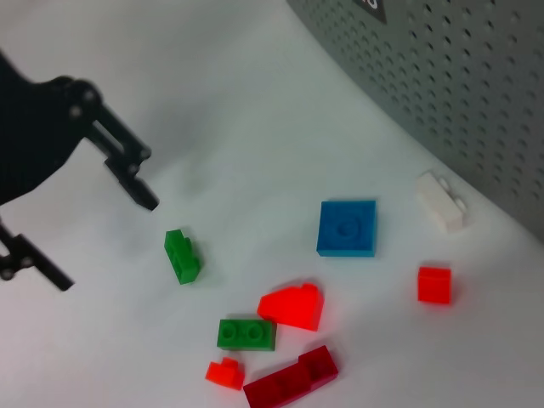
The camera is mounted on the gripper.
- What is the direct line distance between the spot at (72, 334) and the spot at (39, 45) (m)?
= 0.294
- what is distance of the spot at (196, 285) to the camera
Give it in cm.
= 32.2
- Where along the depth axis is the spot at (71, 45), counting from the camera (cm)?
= 47.2
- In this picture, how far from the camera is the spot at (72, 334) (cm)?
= 33.5
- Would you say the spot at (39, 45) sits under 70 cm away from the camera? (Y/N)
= Y
